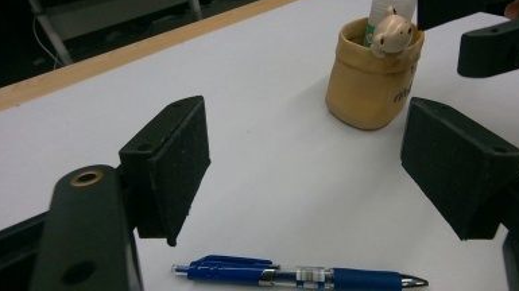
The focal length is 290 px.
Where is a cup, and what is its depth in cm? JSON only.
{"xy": [371, 81], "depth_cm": 24.2}
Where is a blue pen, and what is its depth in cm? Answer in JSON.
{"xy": [220, 268], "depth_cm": 17.2}
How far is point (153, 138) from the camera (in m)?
0.078
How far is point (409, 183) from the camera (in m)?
0.227
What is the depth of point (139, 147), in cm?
7.4
